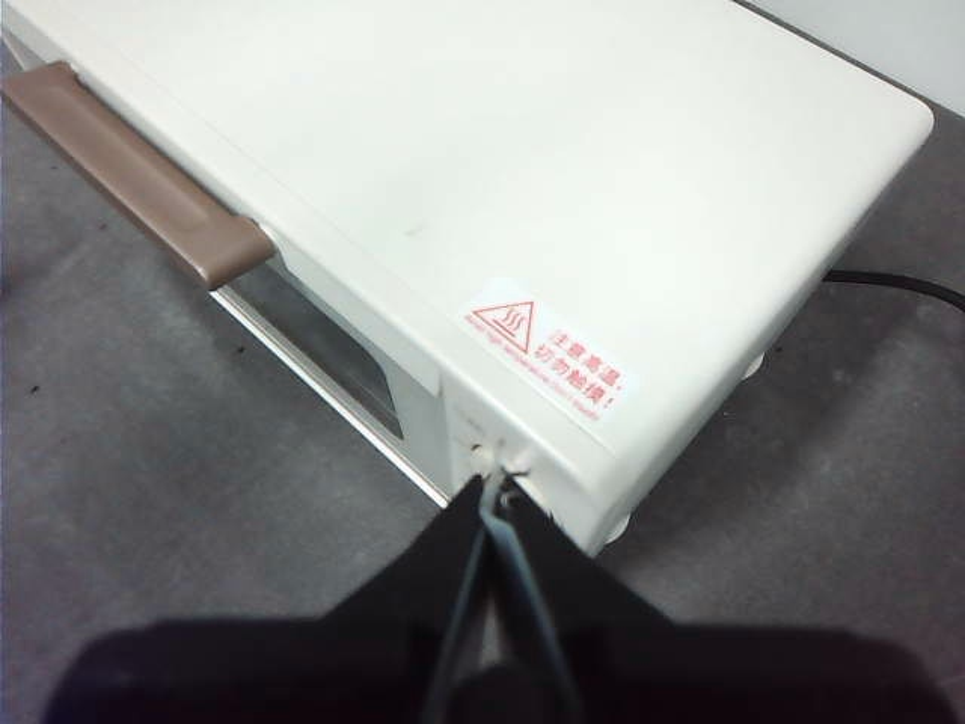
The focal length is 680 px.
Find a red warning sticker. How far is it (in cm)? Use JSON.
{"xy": [517, 328], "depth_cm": 19.7}
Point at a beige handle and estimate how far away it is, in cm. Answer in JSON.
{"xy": [219, 245], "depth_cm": 22.1}
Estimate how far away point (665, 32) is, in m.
0.260
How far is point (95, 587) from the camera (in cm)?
35.5
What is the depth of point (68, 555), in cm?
36.2
